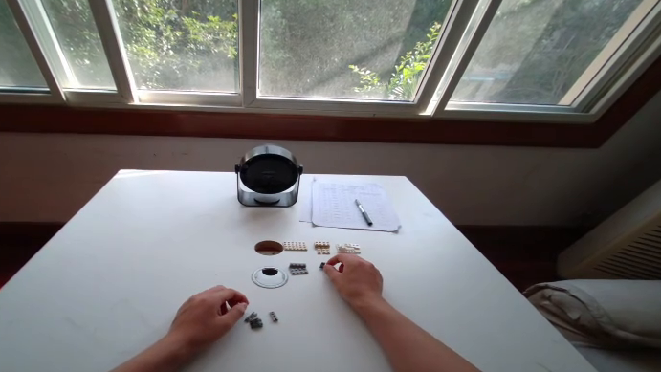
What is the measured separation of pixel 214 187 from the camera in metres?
0.843

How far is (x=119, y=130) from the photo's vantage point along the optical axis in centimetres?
140.8

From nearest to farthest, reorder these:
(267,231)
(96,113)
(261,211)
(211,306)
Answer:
1. (211,306)
2. (267,231)
3. (261,211)
4. (96,113)

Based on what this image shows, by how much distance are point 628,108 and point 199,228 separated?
1.962m

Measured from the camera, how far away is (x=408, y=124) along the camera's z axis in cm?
158.3

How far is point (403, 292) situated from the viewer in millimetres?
523

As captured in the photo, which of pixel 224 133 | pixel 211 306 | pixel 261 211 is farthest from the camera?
pixel 224 133

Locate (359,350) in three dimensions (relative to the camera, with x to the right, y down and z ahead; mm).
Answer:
(49, 321, 401)

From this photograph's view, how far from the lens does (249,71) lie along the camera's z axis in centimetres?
122.2

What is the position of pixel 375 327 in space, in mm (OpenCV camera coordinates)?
(67, 263, 395)

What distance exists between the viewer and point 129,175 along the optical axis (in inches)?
32.66

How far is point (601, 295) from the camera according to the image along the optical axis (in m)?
1.008

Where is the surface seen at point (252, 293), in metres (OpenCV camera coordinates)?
(-0.130, 0.239, 0.458)

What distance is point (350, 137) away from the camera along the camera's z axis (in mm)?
1749

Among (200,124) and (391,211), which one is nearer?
(391,211)

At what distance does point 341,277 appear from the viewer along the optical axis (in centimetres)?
48.4

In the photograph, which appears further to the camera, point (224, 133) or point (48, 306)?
point (224, 133)

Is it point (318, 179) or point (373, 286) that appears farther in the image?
point (318, 179)

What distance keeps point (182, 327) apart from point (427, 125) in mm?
1543

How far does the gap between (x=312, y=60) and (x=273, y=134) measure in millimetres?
537

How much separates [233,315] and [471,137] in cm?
169.2

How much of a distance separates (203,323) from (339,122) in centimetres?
143.2

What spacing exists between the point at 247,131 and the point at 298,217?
3.545 ft
